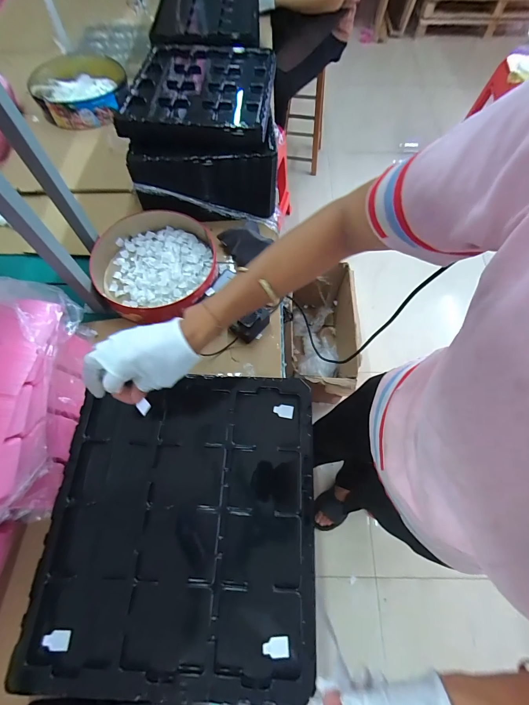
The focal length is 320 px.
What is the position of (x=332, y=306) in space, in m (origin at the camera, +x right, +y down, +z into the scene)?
(0.321, -0.214, 1.489)

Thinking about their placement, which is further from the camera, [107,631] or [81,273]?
[81,273]

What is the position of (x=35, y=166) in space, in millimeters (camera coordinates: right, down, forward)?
(-402, -325, 556)

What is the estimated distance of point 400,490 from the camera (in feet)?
1.343

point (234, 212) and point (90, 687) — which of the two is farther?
point (234, 212)

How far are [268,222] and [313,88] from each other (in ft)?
4.518

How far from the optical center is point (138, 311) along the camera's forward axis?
67.3cm

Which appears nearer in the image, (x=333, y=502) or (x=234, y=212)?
(x=234, y=212)

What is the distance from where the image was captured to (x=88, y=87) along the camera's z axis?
1.035 m

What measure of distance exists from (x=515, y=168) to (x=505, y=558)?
0.257m

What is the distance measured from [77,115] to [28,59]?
1.859ft

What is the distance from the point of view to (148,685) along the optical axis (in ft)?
1.127

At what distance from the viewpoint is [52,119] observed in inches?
38.99

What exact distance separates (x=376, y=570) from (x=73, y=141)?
1843 mm

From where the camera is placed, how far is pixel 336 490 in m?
1.165

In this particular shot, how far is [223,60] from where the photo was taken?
81.3 cm

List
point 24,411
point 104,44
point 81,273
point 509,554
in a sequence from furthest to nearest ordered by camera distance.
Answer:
point 104,44 > point 81,273 > point 24,411 > point 509,554

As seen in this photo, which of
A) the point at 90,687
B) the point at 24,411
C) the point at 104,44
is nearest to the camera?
the point at 90,687

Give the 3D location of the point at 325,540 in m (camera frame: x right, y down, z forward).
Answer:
(0.228, 0.700, 1.184)

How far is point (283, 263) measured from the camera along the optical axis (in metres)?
0.378

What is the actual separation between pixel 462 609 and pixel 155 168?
1603mm

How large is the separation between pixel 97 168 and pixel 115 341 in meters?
0.835

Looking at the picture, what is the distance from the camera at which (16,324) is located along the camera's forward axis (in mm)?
495
